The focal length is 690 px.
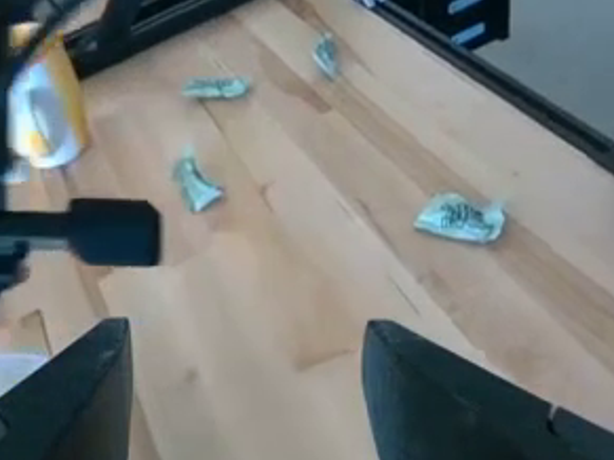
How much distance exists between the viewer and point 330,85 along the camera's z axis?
0.573m

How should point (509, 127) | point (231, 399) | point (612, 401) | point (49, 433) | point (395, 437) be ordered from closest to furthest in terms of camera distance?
point (49, 433)
point (395, 437)
point (612, 401)
point (231, 399)
point (509, 127)

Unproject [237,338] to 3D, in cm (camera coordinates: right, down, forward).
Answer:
(-4.3, 6.5, 41.1)

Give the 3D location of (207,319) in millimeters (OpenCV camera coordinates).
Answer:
(-63, 56, 423)

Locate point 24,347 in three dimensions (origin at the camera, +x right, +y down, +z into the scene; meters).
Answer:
(-0.189, 0.079, 0.432)

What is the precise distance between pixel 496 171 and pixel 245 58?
26.7 cm

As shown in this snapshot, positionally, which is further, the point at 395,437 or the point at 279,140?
the point at 279,140

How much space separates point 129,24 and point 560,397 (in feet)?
1.695

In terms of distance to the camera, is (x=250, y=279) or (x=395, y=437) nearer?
(x=395, y=437)

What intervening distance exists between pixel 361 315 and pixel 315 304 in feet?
0.094

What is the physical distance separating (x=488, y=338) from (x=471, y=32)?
55.5 centimetres

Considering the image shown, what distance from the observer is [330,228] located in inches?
18.09

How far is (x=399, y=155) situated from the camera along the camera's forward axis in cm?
49.8

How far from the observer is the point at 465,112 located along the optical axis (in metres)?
0.517

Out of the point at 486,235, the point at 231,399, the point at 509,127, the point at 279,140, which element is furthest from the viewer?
the point at 279,140

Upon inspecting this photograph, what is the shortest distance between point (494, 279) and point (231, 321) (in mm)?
154

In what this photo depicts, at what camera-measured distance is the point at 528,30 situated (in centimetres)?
199.5

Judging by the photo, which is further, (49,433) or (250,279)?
(250,279)

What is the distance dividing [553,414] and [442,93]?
18.84 inches

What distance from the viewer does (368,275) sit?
42.7cm

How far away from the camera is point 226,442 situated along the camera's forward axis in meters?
0.364

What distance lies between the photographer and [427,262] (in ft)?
1.400

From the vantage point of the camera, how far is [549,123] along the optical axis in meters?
0.493
